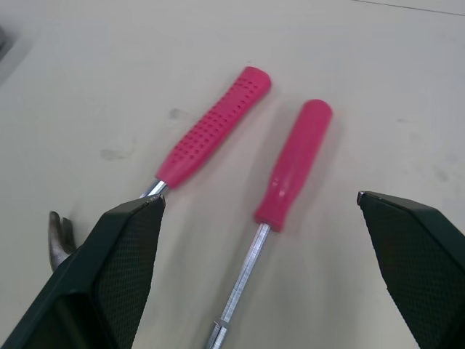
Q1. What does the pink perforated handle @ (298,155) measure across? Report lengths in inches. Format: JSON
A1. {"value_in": 0.7}

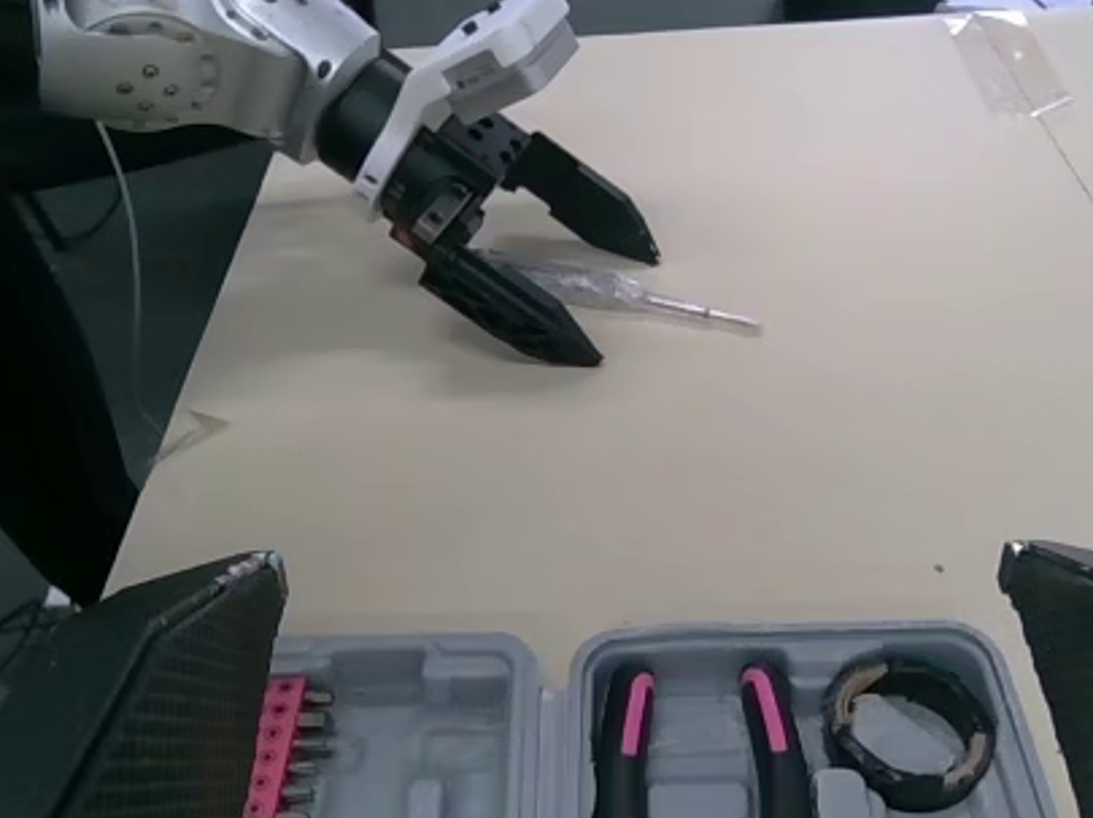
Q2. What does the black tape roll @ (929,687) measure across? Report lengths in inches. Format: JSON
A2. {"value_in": 1.8}

